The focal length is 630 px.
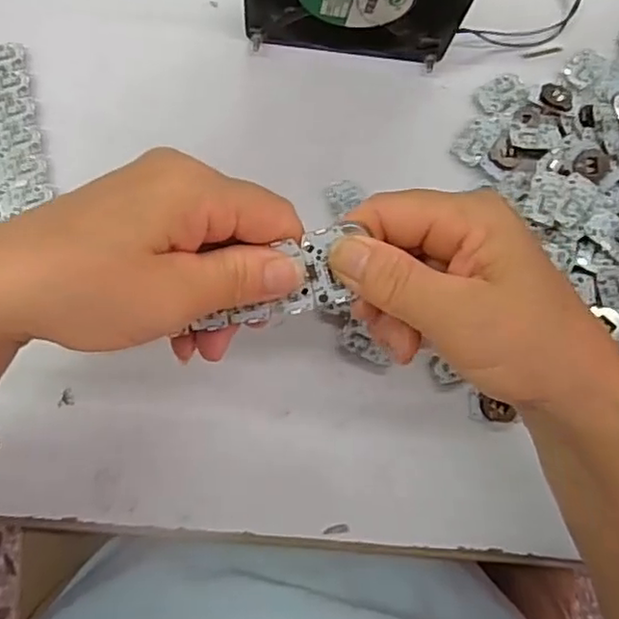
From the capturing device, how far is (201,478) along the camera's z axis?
340 millimetres

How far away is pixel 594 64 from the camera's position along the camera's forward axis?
1.222 ft

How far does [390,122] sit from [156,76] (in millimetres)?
144

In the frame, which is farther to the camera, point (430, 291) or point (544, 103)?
point (544, 103)

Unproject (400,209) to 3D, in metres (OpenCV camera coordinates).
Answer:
(0.035, -0.039, 0.241)

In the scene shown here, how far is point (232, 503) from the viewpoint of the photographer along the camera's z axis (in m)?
0.338

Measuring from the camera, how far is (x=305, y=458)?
0.344m

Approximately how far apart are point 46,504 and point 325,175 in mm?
230

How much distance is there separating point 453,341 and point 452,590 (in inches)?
7.95

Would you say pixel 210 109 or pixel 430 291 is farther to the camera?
pixel 210 109

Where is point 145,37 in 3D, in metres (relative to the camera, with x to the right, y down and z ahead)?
(-0.101, -0.168, 0.366)

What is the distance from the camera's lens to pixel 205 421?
1.116 feet

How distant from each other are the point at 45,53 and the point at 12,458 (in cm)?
23.0

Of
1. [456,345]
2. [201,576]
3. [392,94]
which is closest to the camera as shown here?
[456,345]

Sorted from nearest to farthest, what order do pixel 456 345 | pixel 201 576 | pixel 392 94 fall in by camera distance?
pixel 456 345 → pixel 201 576 → pixel 392 94

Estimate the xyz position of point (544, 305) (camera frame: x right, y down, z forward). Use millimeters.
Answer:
(81, -2, 223)

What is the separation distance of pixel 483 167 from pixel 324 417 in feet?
0.551

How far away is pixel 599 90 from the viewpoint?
0.370 meters

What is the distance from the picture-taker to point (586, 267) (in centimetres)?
34.9

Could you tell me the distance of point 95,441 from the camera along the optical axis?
33.6 cm

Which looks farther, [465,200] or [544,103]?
[544,103]

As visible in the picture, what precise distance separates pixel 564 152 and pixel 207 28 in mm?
225

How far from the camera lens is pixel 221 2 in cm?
37.0
